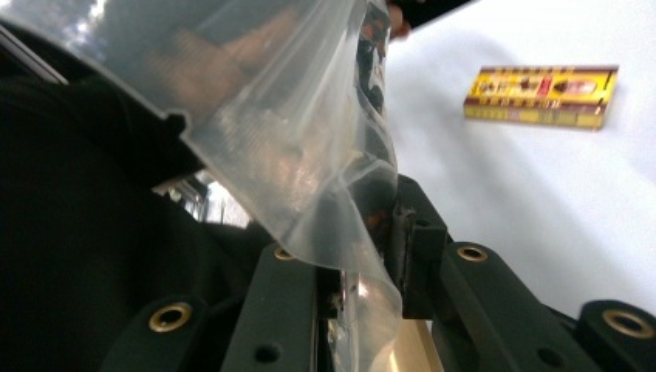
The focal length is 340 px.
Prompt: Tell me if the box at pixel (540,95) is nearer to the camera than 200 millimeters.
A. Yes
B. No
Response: B.

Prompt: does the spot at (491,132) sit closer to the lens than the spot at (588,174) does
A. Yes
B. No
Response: B.

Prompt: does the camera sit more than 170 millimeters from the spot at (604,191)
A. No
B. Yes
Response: B.

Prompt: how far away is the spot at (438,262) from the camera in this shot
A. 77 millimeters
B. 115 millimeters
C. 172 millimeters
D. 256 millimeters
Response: A.

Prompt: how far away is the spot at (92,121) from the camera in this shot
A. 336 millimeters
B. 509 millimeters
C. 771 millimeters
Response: A.

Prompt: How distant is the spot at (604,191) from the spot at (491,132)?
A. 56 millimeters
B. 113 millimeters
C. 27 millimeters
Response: B.

